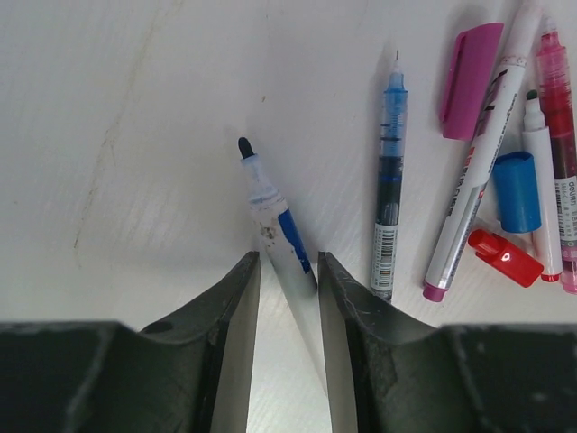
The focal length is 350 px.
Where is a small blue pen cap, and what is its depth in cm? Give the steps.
Position in the image: (514, 171)
Opposite edges: (511, 153), (521, 232)
Size in the image = √((521 − 511)² + (232 − 153)²) = 80 px
Real size ≈ 3.3 cm
Distance = focal length × real size ÷ size in the image = 350 × 3.3 ÷ 80 = 14.4 cm
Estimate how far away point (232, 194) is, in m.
0.142
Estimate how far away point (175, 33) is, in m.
0.124
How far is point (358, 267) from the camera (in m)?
0.156
